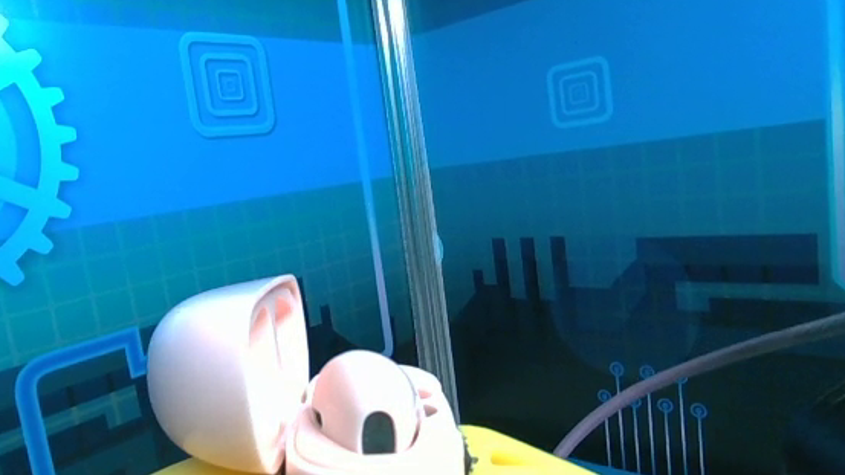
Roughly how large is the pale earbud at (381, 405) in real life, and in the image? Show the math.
Real size ≈ 1.3 cm
Edges: (313, 391), (419, 414)
Size in pixels = √((419 − 313)² + (414 − 391)²) = 108 px
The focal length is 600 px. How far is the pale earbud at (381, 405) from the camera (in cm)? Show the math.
Distance = focal length × real size ÷ size in pixels = 600 × 1.3 ÷ 108 = 7.2 cm
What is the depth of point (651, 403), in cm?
71.9
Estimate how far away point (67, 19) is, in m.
0.556
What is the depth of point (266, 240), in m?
0.716
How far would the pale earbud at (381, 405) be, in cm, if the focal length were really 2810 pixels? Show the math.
Distance = focal length × real size ÷ size in pixels = 2810 × 1.3 ÷ 108 = 33.8 cm
